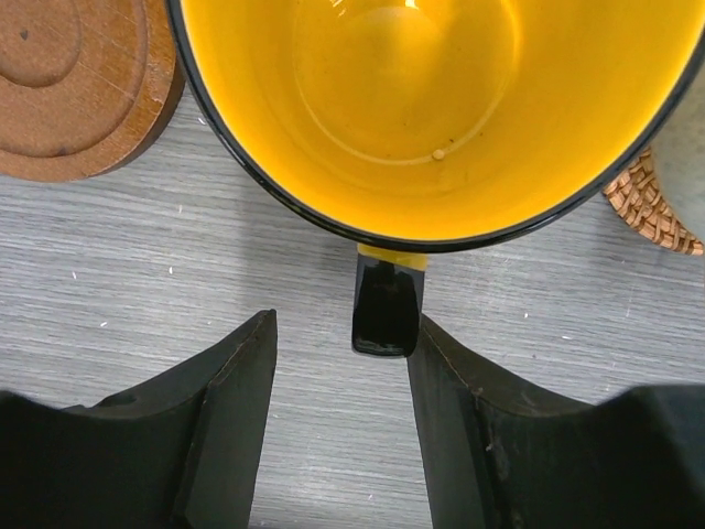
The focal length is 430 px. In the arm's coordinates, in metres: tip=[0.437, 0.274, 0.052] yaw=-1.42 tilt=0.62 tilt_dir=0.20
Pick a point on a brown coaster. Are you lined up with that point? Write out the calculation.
Brown coaster: at (91, 79)
Where the gripper would land if it went straight down: (344, 290)
Gap right in the picture ~ -0.088 m
Gap up in the picture ~ 0.081 m
Picture right, in the arm's axes = (cos(yaw), sin(yaw)) = (cos(-1.42), sin(-1.42)) = (0.150, -0.989)
Picture up, in the arm's axes = (-sin(yaw), cos(yaw)) = (0.989, 0.150)
Move = gap right * picture right + gap up * picture up = -0.088 * (0.150, -0.989) + 0.081 * (0.989, 0.150) = (0.067, 0.099) m
New position = tip + move = (0.437, 0.274) + (0.067, 0.099) = (0.504, 0.373) m
Length of the move = sqrt(0.067**2 + 0.099**2) = 0.120 m
Lined up (within 0.02 m)? 0.120 >= 0.02, so no
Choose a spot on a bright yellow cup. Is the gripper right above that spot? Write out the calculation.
Bright yellow cup: at (416, 126)
Where the gripper would land if it went straight down: (344, 290)
Gap right in the picture ~ 0.026 m
Gap up in the picture ~ 0.065 m
Picture right, in the arm's axes = (cos(yaw), sin(yaw)) = (cos(-1.42), sin(-1.42)) = (0.150, -0.989)
Picture up, in the arm's axes = (-sin(yaw), cos(yaw)) = (0.989, 0.150)
Move = gap right * picture right + gap up * picture up = 0.026 * (0.150, -0.989) + 0.065 * (0.989, 0.150) = (0.068, -0.016) m
New position = tip + move = (0.437, 0.274) + (0.068, -0.016) = (0.505, 0.258) m
Length of the move = sqrt(0.068**2 + (-0.016)**2) = 0.070 m
Lined up (within 0.02 m)? 0.070 >= 0.02, so no
